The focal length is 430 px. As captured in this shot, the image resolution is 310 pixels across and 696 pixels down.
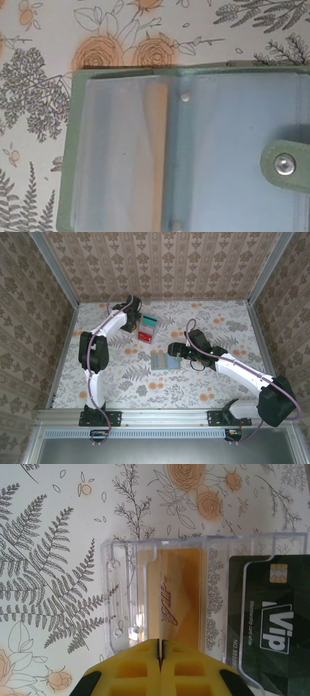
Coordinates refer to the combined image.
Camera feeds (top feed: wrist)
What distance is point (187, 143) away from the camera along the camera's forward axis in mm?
232

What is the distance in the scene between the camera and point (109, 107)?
0.823 feet

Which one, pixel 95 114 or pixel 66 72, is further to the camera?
pixel 66 72

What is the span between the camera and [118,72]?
26.4cm

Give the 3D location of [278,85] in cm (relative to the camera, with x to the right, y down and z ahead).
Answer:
(6.0, -1.5, 21.1)

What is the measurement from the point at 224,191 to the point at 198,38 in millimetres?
86

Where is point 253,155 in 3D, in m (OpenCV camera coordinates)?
(0.048, 0.019, 0.215)

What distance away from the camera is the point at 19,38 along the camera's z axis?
12.31 inches

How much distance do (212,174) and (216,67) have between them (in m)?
0.06

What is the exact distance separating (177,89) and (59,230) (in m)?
0.12

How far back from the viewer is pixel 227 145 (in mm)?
222

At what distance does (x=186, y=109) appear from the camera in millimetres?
238

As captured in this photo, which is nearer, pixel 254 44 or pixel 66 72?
pixel 254 44

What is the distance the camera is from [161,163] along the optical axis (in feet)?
0.77

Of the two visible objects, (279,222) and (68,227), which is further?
(68,227)

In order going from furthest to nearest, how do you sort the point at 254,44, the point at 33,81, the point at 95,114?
the point at 33,81 > the point at 95,114 > the point at 254,44

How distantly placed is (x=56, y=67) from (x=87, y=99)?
0.05 meters

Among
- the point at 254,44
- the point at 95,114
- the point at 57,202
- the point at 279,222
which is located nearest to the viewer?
the point at 279,222

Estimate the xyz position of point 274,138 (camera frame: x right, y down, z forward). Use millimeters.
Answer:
(57, 11, 211)

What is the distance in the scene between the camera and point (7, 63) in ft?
1.04

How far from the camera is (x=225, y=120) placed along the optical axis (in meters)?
0.22

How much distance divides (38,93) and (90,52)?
1.98 inches

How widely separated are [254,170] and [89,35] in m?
0.14
